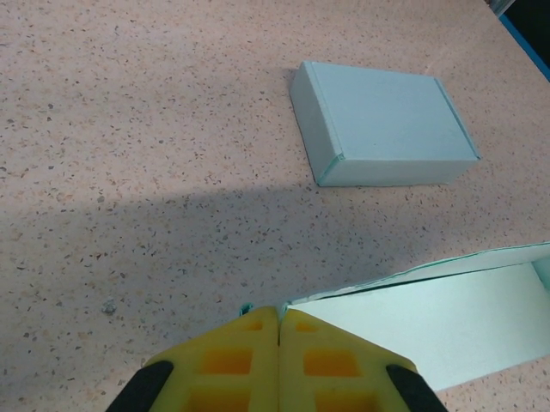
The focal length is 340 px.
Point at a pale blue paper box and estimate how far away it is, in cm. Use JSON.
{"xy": [379, 128], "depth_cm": 27.6}
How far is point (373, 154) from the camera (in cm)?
26.0
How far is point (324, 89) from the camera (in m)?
0.278
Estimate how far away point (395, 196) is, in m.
0.304
